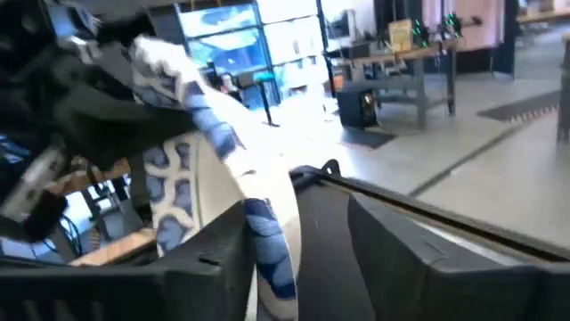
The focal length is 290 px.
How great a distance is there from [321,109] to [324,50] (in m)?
0.97

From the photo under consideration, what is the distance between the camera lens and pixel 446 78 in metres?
3.28

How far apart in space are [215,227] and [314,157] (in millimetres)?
3086

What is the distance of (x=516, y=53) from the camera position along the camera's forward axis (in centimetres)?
392.7

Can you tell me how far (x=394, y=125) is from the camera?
3.50 m

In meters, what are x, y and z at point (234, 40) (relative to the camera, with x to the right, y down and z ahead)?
(-0.751, -1.783, 4.322)

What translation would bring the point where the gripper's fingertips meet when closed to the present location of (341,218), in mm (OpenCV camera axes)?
(101, 96, 465)

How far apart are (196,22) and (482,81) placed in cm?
422.6

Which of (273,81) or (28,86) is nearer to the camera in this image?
(28,86)

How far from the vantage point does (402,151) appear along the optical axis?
9.172 ft

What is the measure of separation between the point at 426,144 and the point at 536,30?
8.647 feet

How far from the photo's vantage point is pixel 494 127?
2.79 m

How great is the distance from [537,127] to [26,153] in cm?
346.6

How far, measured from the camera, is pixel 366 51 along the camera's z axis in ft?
11.50

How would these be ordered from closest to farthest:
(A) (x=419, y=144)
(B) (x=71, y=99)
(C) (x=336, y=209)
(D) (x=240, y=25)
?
(B) (x=71, y=99) < (C) (x=336, y=209) < (A) (x=419, y=144) < (D) (x=240, y=25)

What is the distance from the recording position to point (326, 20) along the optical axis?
433.8cm

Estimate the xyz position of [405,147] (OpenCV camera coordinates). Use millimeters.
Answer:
(1191, -124, 2861)

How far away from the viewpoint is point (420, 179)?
224.1 centimetres

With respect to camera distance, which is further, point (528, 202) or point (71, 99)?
point (528, 202)

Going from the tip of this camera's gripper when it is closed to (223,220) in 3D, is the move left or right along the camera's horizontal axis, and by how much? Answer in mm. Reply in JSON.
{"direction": "left", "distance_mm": 28}

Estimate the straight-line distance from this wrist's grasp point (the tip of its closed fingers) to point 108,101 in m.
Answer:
0.14

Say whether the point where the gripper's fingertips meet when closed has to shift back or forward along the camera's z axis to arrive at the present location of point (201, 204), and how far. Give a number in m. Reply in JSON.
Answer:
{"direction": "forward", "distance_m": 0.041}

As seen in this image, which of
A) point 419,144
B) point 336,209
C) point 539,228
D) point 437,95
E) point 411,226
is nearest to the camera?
point 411,226

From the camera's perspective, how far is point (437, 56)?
310.9 cm

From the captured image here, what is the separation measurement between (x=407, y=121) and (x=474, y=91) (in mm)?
1251

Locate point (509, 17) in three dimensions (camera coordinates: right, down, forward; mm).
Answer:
(3006, -1905, 3839)

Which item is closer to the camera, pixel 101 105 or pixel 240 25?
pixel 101 105
